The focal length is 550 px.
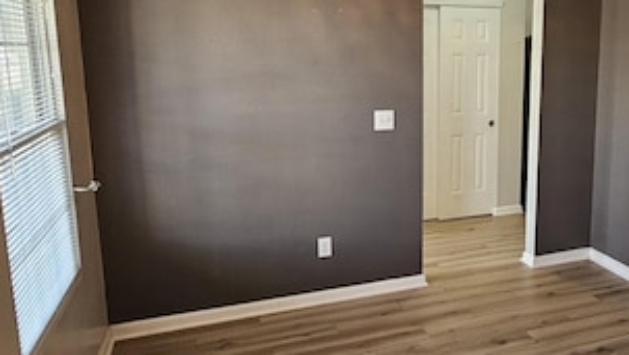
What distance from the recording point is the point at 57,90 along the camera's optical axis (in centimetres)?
256

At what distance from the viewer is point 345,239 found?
3510 millimetres

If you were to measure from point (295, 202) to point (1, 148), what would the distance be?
1.74 metres

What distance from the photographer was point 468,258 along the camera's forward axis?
4.11 meters

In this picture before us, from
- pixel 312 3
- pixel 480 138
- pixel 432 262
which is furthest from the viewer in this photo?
pixel 480 138

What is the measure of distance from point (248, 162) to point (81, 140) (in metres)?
0.83

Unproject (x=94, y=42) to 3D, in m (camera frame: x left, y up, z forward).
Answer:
(1.07, 0.70, 3.03)

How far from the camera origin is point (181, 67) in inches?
124

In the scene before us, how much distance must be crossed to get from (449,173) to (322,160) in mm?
2000

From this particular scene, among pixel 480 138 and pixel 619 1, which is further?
pixel 480 138

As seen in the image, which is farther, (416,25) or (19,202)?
(416,25)

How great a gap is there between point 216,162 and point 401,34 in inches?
52.0

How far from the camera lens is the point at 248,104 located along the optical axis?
3238 millimetres

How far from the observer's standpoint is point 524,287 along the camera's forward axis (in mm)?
3531

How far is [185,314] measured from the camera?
11.2 ft

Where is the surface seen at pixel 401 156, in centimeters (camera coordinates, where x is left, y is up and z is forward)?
(-58, 14, 346)

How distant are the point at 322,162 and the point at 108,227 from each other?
3.89ft

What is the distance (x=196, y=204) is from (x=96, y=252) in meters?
0.53

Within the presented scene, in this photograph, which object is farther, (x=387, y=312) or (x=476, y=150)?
(x=476, y=150)

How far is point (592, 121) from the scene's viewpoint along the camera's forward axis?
12.1ft

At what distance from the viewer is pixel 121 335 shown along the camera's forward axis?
3369 millimetres

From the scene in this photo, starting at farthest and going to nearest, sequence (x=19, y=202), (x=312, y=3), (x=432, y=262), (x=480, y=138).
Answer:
(x=480, y=138), (x=432, y=262), (x=312, y=3), (x=19, y=202)

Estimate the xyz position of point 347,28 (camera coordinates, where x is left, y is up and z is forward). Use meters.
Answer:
(-0.22, 0.89, 3.22)
